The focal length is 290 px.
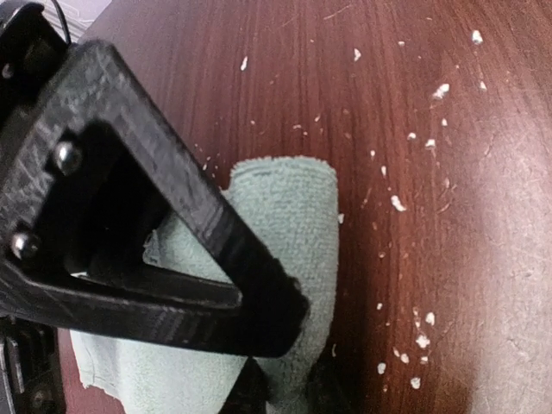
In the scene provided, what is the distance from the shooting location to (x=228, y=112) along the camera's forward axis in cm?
14.2

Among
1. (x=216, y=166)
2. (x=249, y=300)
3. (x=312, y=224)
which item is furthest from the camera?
(x=216, y=166)

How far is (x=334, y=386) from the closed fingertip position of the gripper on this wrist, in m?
0.027

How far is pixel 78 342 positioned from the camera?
0.472 feet

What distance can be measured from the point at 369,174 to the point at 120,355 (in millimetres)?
150

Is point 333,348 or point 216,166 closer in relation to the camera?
point 333,348

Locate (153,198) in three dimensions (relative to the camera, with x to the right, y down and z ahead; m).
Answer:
(-0.047, -0.006, 0.098)

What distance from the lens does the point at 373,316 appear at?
0.300 feet

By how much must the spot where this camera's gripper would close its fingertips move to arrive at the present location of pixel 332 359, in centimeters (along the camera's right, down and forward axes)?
(1.7, -0.1, 0.2)

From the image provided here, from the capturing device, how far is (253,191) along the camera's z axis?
8.9cm

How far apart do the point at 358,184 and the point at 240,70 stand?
95 millimetres

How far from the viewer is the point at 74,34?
0.478m

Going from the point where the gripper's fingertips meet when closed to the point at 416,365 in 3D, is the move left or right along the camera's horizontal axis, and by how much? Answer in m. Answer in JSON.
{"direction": "right", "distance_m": 0.043}

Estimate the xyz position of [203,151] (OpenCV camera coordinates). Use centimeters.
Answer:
(-4.2, -3.4, 14.6)

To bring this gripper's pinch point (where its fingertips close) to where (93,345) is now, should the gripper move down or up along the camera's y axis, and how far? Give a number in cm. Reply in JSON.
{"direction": "down", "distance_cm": 2.5}

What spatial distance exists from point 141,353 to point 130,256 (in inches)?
2.30

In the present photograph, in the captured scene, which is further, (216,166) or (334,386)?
(216,166)

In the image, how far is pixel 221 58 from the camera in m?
0.155

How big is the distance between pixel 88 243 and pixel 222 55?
13.1cm

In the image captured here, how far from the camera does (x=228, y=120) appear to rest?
0.141 metres

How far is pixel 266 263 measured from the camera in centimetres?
6.1

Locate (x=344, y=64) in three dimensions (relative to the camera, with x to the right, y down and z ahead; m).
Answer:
(0.027, -0.066, 0.113)

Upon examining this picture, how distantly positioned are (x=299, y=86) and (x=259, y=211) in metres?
0.069

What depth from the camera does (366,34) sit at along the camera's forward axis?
0.110 m

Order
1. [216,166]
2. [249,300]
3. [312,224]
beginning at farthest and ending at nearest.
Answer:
[216,166] > [312,224] > [249,300]

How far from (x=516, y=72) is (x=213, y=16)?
0.625ft

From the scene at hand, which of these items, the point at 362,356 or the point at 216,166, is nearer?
the point at 362,356
